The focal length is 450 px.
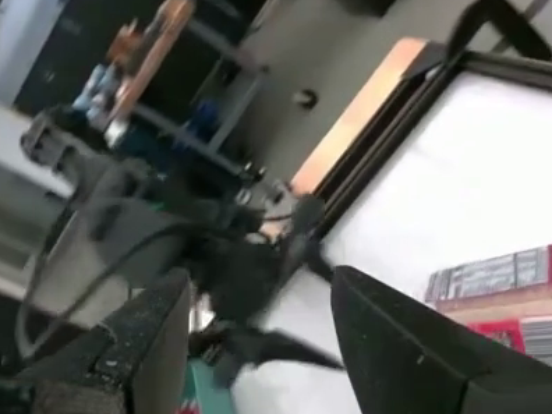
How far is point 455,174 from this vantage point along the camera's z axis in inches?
20.93

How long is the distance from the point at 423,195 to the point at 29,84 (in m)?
4.31

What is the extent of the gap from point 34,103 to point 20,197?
0.98 m

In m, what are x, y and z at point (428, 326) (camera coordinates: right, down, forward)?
(0.024, 0.019, 0.077)

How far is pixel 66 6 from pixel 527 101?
4.20 meters

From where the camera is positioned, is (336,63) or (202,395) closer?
(202,395)

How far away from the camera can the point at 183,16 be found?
2.31 m

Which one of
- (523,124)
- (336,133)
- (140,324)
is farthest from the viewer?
(336,133)

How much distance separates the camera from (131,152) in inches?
99.91

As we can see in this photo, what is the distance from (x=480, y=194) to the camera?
49.3 centimetres

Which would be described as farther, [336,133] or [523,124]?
[336,133]

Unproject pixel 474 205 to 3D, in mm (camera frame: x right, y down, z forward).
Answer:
(200, -1, 491)

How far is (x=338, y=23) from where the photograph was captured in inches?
118.57

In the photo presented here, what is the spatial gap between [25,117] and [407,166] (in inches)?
170.29

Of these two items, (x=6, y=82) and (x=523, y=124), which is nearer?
(x=523, y=124)

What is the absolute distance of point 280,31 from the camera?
382.6 cm

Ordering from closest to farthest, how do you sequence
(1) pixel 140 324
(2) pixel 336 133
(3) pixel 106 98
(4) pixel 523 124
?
1. (1) pixel 140 324
2. (4) pixel 523 124
3. (2) pixel 336 133
4. (3) pixel 106 98

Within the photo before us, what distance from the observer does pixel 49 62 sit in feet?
12.72

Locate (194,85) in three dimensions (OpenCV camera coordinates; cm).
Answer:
(-60.8, -89.7, 328.5)

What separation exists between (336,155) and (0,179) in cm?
449.0

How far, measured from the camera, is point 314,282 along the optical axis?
0.63 meters

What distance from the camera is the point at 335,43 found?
2896 mm

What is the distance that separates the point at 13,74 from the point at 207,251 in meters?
4.51
